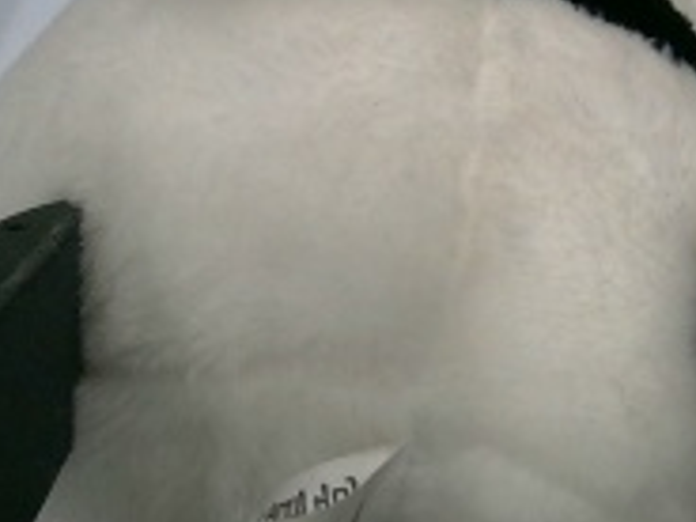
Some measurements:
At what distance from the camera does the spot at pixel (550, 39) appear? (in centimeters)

9.2

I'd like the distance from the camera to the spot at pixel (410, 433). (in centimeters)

8.3

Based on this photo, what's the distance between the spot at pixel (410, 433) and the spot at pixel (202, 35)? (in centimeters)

4.8

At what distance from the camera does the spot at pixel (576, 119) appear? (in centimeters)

9.1

